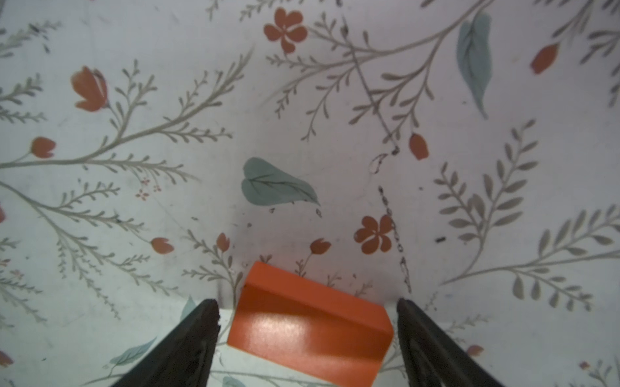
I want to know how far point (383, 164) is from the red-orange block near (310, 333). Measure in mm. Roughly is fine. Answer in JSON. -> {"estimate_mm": 67}
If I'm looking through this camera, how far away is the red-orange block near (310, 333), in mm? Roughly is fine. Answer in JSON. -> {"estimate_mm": 85}
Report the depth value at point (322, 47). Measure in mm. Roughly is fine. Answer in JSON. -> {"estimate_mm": 80}
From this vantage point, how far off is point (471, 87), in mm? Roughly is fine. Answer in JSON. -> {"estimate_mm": 81}
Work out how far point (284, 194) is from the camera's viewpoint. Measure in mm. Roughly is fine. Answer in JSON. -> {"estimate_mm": 91}
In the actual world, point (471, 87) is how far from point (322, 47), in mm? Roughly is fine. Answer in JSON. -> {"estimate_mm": 56}
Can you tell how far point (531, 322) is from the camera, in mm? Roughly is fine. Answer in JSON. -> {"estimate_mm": 98}
